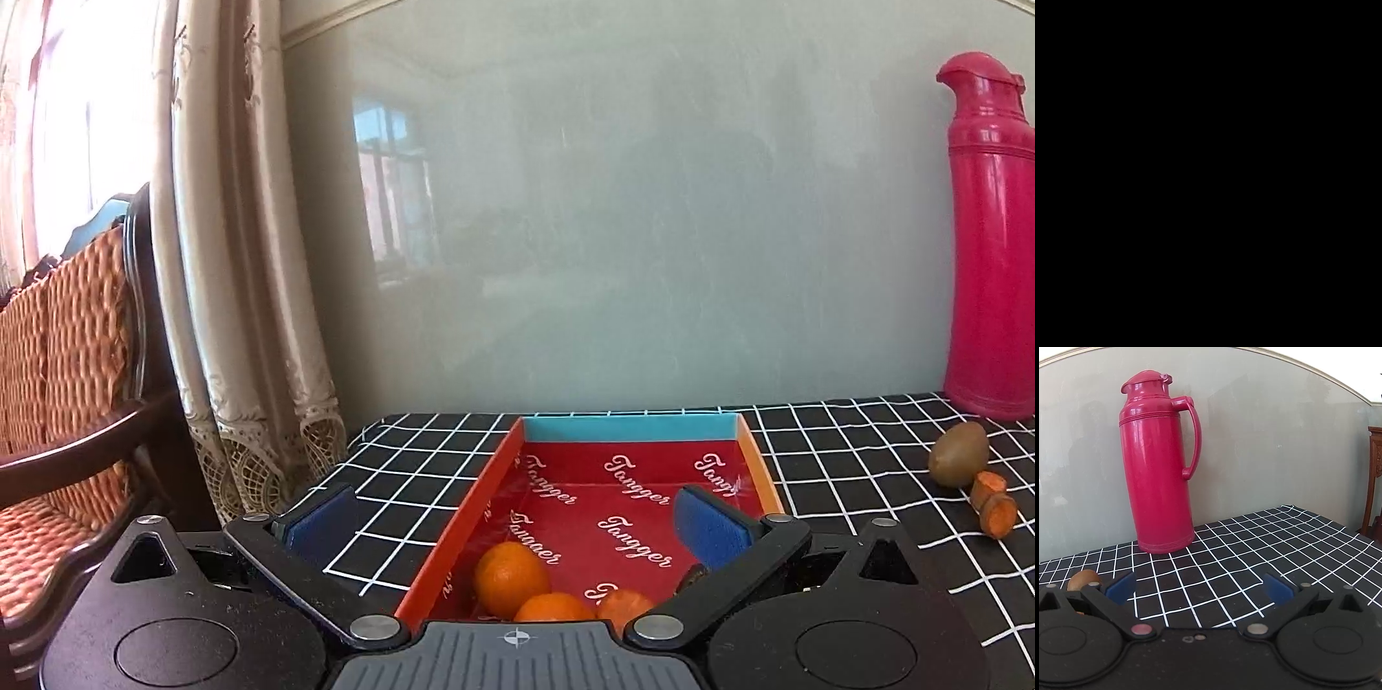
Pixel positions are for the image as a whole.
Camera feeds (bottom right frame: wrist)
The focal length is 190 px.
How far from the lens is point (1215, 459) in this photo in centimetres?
51.3

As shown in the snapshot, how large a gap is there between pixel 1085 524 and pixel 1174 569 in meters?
0.279

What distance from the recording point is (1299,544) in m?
0.383

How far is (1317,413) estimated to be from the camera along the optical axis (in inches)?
23.88

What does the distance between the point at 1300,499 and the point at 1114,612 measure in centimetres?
72.3

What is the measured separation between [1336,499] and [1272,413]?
50.9 centimetres

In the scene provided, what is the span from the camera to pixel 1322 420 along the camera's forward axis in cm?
62.4

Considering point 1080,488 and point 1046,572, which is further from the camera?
point 1080,488

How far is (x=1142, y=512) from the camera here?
0.382 metres

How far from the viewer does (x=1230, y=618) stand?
8.91 inches

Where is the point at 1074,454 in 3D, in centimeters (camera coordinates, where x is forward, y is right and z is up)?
(37.2, -32.5, 15.9)

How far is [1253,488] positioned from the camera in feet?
1.906

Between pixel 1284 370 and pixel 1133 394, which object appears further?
pixel 1284 370

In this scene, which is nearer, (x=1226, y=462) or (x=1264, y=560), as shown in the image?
(x=1264, y=560)

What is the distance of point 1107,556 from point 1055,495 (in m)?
0.211

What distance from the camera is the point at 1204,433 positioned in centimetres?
48.3

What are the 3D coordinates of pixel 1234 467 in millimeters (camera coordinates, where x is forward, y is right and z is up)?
(540, 67, 142)
